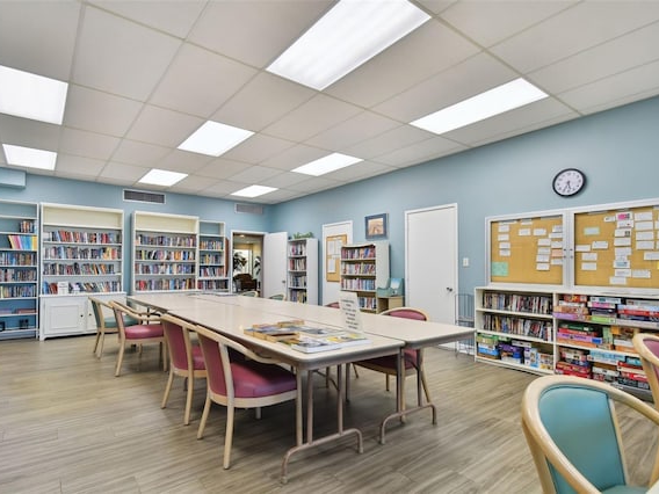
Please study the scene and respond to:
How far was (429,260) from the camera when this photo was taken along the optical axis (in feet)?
19.0

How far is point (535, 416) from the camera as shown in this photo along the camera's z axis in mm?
986

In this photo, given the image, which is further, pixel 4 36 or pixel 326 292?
pixel 326 292

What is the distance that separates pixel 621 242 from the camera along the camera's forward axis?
3926 millimetres

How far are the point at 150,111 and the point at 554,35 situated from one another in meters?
3.77

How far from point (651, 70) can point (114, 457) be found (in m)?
5.18

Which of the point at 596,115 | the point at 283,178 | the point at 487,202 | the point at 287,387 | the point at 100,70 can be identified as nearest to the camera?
the point at 287,387

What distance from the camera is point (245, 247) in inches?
573

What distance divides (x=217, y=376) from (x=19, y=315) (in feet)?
19.9

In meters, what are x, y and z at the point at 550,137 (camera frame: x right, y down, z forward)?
(2.67, -1.33, 4.48)

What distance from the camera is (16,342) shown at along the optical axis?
19.1 ft

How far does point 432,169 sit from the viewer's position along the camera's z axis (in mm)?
5798

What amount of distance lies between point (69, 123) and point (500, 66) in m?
4.61

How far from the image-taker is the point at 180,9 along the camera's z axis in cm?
236

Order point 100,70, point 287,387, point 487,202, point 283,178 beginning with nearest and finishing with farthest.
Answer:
point 287,387
point 100,70
point 487,202
point 283,178

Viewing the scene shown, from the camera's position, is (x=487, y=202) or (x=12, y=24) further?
(x=487, y=202)

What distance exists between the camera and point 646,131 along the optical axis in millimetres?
3806

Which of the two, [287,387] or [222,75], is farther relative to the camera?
[222,75]

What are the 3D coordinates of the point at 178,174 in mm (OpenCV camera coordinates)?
(-2759, -1321, 6509)

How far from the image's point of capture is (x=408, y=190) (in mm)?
6145

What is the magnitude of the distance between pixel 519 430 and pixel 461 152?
3.86 m

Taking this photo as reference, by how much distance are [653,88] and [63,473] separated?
224 inches

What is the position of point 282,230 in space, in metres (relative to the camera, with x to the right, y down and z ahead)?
(-1.19, -0.43, 9.11)
